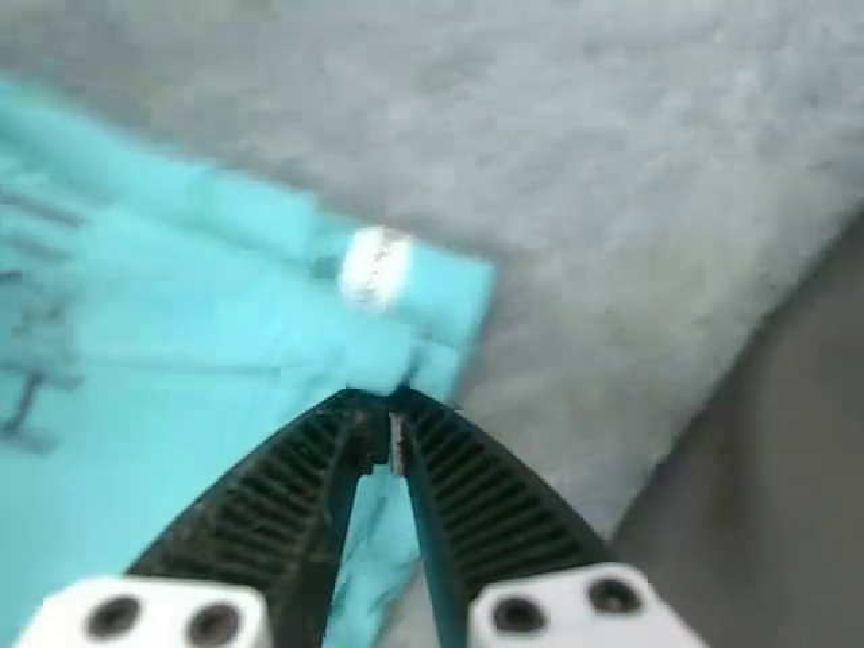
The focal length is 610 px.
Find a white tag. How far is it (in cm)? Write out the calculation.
Location: (373, 273)
Opposite edges: (363, 304), (387, 230)
Span in the image = sqrt((387 - 363)^2 + (304 - 230)^2) = 78 px
Real span: about 1.6 cm
Depth = focal length * real span / span in the image = 610 * 1.6 / 78 = 12.5 cm
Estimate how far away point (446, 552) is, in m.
0.089
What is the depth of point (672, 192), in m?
0.125
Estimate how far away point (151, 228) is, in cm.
12.1
